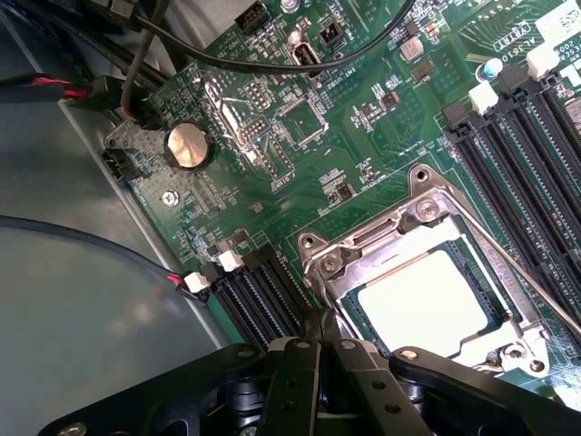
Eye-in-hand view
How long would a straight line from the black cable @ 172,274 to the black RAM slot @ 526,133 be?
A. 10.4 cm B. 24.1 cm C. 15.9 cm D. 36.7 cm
C
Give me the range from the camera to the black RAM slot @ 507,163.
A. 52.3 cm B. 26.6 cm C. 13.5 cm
C
